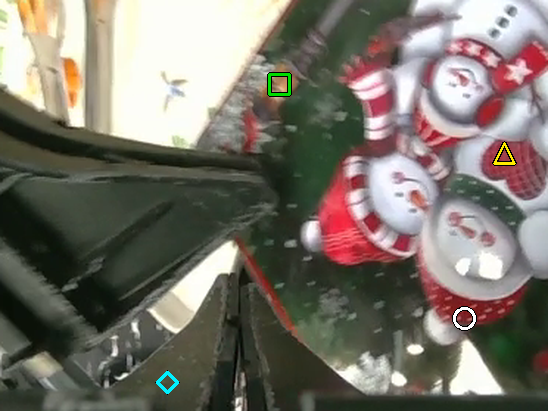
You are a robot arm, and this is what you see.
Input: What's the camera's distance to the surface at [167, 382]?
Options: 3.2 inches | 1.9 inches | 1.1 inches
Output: 3.2 inches
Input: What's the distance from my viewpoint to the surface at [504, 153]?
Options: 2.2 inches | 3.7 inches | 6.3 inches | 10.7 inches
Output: 6.3 inches
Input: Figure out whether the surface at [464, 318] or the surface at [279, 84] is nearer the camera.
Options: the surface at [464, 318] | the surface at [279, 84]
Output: the surface at [464, 318]
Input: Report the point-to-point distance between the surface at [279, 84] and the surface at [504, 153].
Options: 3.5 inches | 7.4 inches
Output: 3.5 inches
